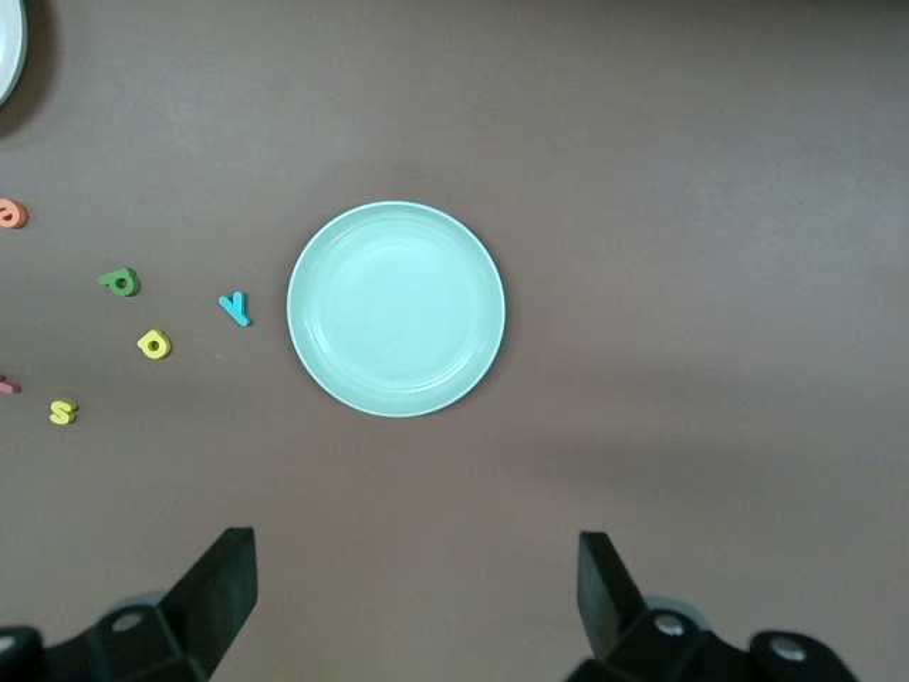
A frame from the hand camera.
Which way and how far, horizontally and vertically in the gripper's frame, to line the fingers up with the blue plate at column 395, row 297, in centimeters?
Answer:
left by 4.5 and up by 6.1
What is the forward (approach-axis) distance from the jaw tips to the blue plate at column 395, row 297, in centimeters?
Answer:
36.4
